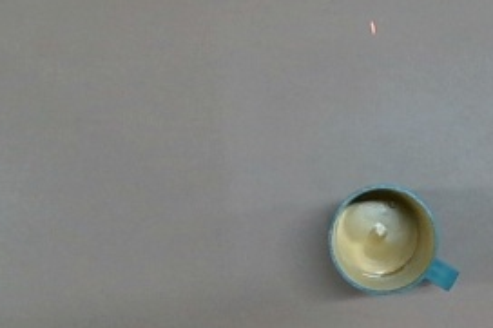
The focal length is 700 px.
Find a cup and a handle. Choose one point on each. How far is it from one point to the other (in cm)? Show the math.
Cup: pixel (381, 234), depth ≈ 62.0 cm
Handle: pixel (443, 272), depth ≈ 61.3 cm
Gap in the image plane ≈ 6.3 cm
Depth gap = 62.0 - 61.3 = 0.7 cm
Straight-line distance = sqrt(gap in the image plane^2 + depth gap^2) = sqrt(6.3^2 + 0.7^2) = 6.3 cm
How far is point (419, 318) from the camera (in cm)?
62.1
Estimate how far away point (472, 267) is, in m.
0.621
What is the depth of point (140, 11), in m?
0.620
